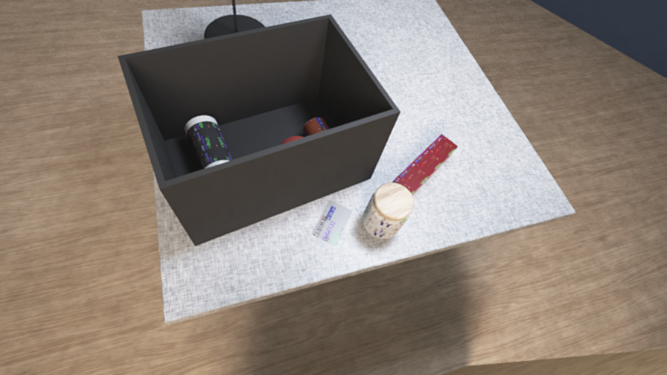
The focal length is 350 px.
**camera to the jar @ (388, 210) distance pls
Reply in plain English.**
It's roughly 618 millimeters from the lens.

**What's the depth of the card @ (332, 222) in this frame? Reply in plain English.**
Its depth is about 700 millimeters.

**Depth check: is the point at (280, 138) in front of the point at (195, 182) from the camera's point of view? (yes/no)**
no

